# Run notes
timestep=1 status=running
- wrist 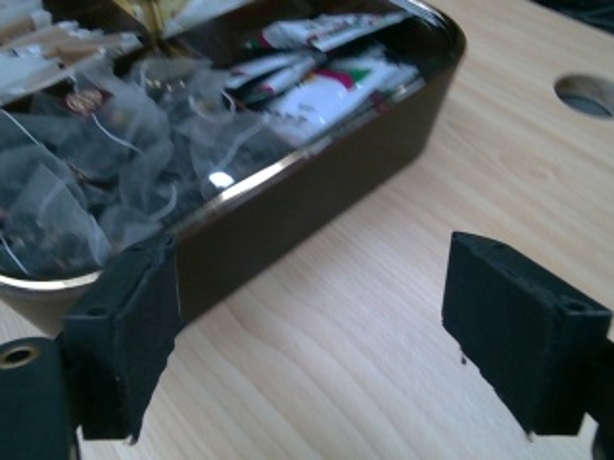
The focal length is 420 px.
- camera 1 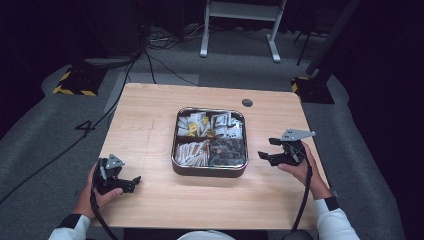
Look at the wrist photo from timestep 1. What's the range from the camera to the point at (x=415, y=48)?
roughly 252 millimeters
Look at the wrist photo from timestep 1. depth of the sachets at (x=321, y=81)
roughly 222 millimeters
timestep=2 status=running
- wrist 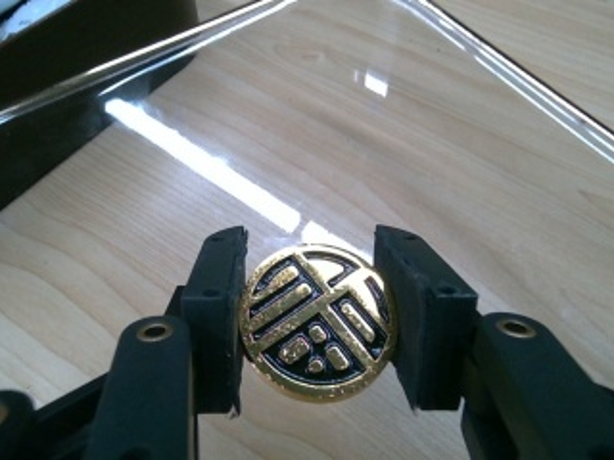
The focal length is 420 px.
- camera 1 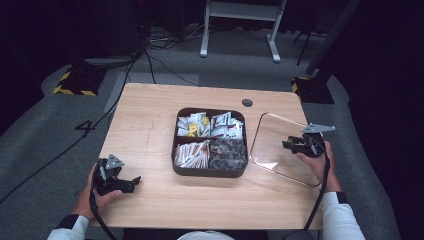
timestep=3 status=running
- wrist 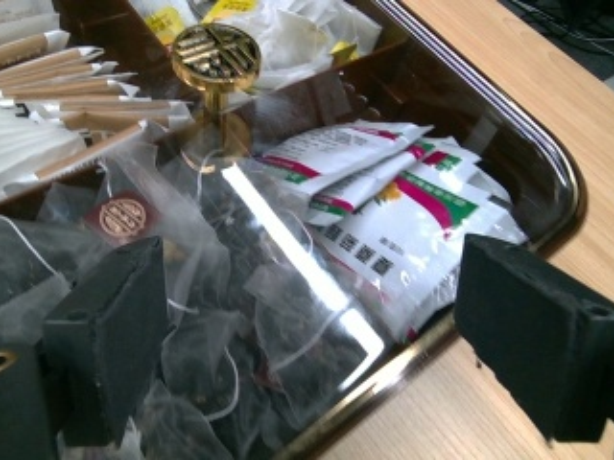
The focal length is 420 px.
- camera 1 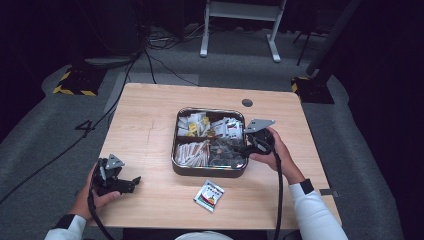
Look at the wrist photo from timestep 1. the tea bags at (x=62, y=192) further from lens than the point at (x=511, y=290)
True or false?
true
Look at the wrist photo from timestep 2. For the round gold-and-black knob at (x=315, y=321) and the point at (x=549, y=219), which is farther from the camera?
the point at (x=549, y=219)
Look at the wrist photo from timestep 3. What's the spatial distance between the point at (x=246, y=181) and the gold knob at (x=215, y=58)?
roughly 46 millimeters
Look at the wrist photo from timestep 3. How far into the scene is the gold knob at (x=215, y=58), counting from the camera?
roughly 148 millimeters
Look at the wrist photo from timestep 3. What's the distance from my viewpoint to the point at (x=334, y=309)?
roughly 142 millimeters
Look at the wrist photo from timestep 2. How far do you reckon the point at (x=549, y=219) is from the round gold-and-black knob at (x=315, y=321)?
roughly 159 millimeters
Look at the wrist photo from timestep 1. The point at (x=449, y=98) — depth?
roughly 294 millimeters
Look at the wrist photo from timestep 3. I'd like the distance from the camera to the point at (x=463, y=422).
roughly 192 millimeters
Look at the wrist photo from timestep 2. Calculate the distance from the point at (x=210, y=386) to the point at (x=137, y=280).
roughly 109 millimeters
